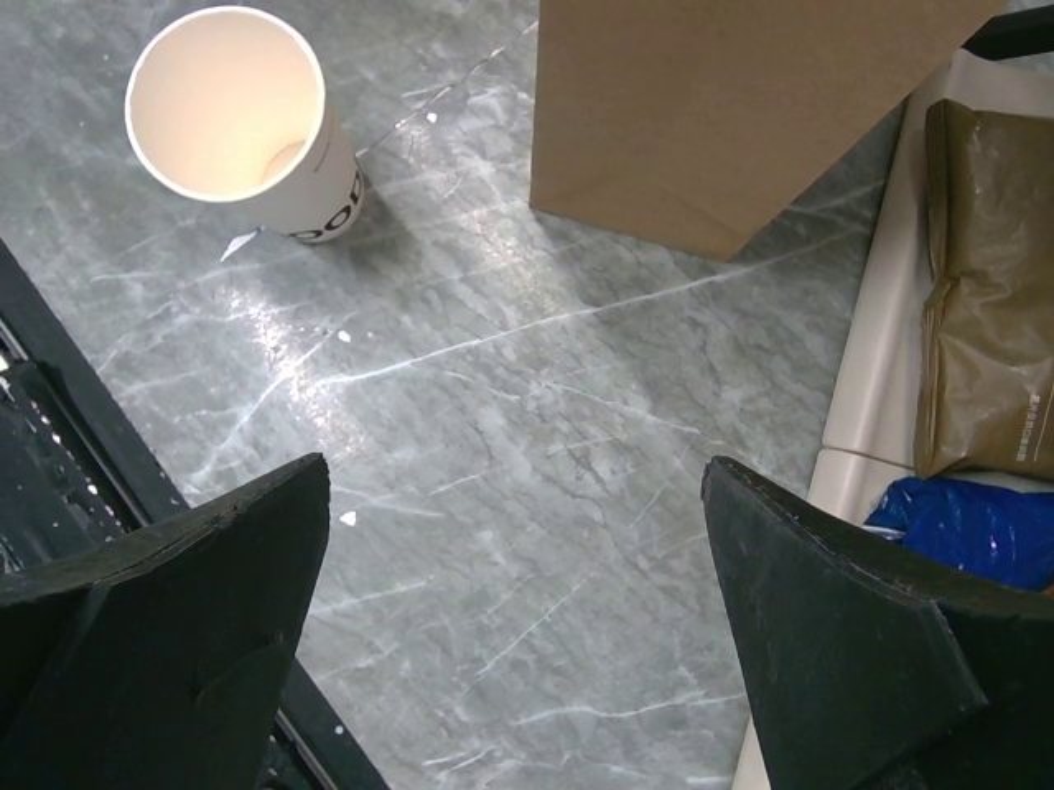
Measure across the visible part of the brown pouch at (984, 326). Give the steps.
Actual size ≈ 17.8 cm
Edge pixels: (983, 467), (988, 111)
Size in pixels = √((988 - 983)² + (467 - 111)²) = 356 px
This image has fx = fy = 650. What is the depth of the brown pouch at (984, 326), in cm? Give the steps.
Depth = focal length · actual size / size in pixels = 650 · 17.8 / 356 = 32.5 cm
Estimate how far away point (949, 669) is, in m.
0.060
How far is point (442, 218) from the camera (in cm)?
38.6
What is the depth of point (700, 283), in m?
0.380
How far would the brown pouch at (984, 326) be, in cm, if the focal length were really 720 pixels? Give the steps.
Depth = focal length · actual size / size in pixels = 720 · 17.8 / 356 = 36.0 cm
